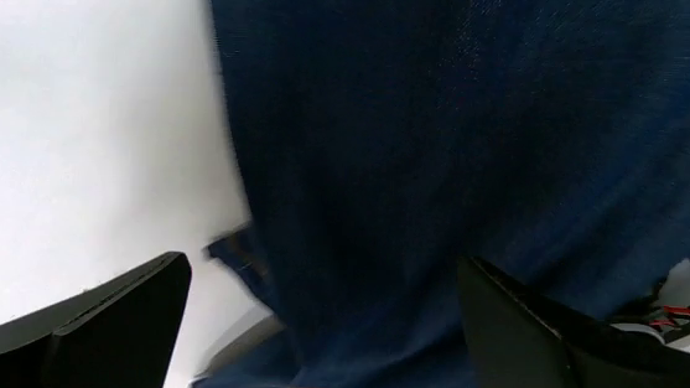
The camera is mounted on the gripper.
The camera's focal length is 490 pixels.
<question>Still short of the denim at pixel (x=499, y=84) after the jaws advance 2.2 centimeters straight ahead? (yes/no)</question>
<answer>yes</answer>
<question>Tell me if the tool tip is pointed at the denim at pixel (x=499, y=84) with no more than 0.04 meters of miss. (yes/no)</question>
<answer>no</answer>
